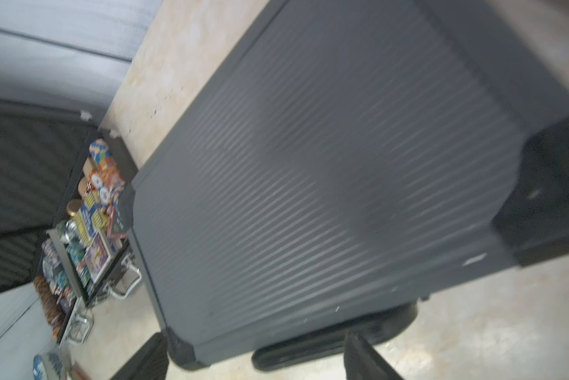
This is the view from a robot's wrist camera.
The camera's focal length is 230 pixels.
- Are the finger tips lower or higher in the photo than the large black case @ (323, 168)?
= lower
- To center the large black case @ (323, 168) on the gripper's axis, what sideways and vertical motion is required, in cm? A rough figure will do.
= right by 4 / up by 4
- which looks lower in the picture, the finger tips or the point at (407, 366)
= the point at (407, 366)
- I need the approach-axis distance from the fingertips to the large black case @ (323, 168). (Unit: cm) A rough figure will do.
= 8
